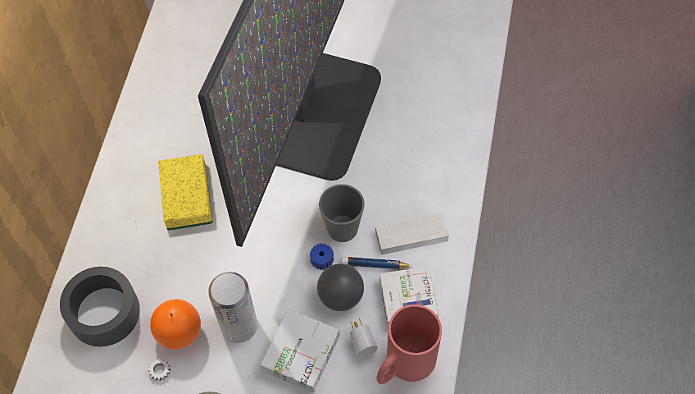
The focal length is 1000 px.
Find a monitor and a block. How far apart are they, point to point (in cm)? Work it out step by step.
Monitor: at (272, 96), depth ≈ 130.7 cm
Block: at (411, 234), depth ≈ 146.9 cm
Difference in the image plane ≈ 26.7 cm
Depth difference = 146.9 - 130.7 = 16.2 cm
Distance = sqrt(difference in the image plane^2 + depth difference^2) = sqrt(26.7^2 + 16.2^2) = 31.2 cm
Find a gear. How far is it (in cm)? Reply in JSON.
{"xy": [321, 256], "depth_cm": 145.3}
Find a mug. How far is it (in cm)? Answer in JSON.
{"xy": [413, 337], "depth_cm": 141.0}
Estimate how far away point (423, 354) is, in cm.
128.7
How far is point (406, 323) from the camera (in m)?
1.370
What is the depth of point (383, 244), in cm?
146.2
